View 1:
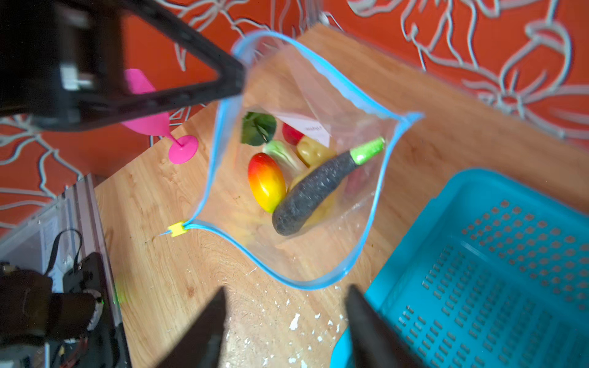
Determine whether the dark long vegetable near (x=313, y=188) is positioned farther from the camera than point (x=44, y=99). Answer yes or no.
yes
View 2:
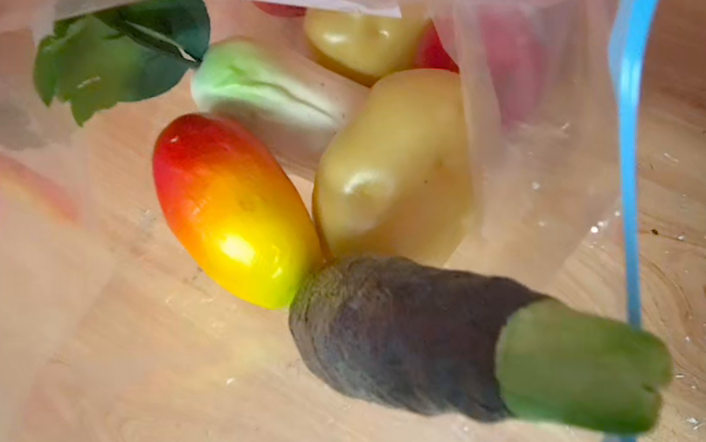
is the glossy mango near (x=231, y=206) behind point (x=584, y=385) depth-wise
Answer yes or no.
yes
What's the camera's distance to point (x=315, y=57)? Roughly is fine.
28 cm
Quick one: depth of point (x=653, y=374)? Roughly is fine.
9 cm
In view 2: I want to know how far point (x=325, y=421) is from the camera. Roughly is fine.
32 cm
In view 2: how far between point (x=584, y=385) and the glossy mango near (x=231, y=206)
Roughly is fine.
15 cm
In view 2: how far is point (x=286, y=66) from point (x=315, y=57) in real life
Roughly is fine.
4 cm
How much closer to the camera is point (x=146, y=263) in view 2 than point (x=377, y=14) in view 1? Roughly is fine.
11 cm
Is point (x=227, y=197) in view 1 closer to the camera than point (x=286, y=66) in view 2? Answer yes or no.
no
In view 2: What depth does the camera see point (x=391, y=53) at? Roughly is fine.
27 cm
